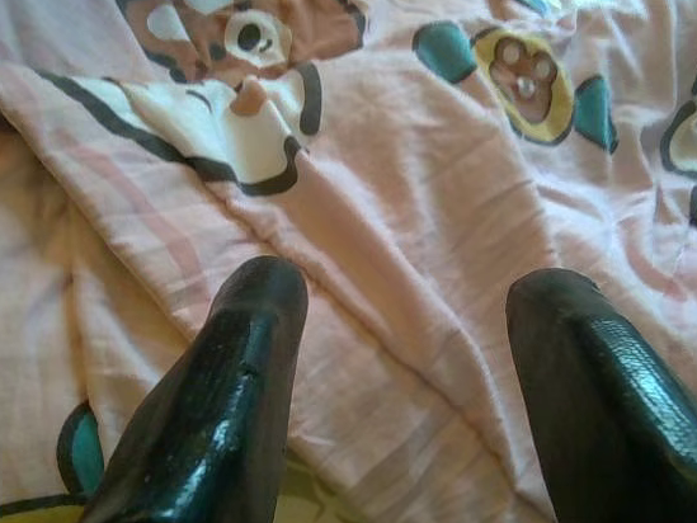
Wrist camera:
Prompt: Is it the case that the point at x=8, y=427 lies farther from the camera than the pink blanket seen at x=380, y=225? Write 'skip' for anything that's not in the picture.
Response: No

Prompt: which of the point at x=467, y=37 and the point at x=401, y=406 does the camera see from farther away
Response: The point at x=467, y=37, I'd say.

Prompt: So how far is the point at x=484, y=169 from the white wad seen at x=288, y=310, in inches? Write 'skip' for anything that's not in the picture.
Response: skip

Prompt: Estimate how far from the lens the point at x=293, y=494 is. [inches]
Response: That's 8.4 in.

